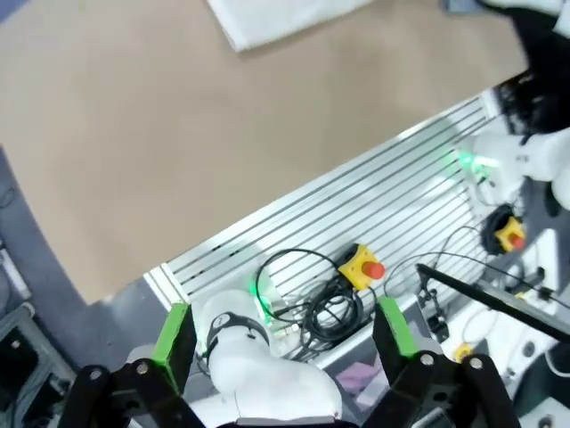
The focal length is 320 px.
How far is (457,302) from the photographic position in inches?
33.85

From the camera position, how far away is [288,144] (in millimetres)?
544

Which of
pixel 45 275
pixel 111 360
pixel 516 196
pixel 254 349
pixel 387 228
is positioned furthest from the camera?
pixel 111 360

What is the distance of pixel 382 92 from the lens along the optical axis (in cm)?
56.2

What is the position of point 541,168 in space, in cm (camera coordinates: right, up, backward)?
(60.1, 12.3, -57.6)

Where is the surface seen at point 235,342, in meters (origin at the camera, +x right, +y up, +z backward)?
(-0.080, -0.206, -0.518)

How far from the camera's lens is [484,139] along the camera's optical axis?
73.9 centimetres

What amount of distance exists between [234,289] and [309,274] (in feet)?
0.58

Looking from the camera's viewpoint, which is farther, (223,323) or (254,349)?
(223,323)

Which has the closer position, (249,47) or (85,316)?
(249,47)

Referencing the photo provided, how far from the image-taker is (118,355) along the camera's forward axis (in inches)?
55.95

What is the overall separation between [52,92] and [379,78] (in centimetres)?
60.3

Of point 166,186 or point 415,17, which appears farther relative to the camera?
point 415,17

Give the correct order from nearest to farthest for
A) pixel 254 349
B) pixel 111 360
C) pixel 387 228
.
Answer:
pixel 254 349, pixel 387 228, pixel 111 360

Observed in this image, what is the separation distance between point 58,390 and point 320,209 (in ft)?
5.11

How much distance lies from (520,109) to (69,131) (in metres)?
2.23

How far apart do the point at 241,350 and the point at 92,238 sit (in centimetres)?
32.1

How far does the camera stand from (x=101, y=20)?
1.412 feet

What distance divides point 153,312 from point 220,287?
0.91 metres

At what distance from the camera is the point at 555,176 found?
1.816ft

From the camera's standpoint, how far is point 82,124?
0.46m

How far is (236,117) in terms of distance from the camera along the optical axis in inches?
20.36

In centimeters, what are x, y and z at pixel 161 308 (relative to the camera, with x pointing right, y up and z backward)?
(-57.7, -41.8, -142.7)
